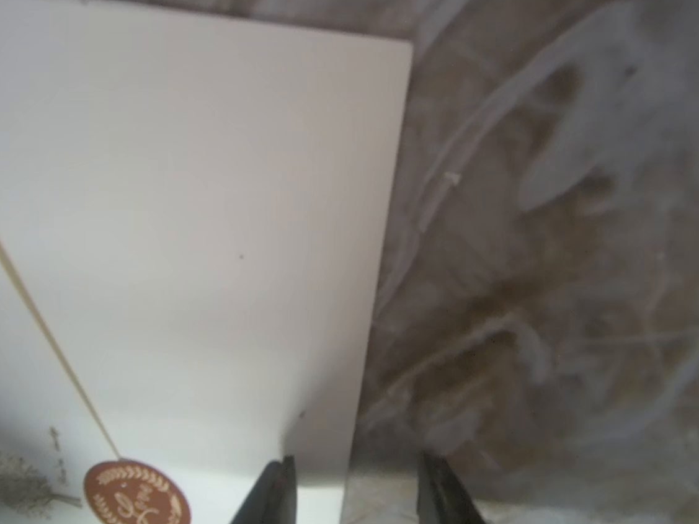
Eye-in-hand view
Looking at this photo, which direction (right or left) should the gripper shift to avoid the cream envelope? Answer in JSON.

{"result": "right"}

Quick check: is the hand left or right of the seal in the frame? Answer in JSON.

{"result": "right"}

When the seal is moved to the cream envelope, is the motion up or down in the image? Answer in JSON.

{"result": "up"}

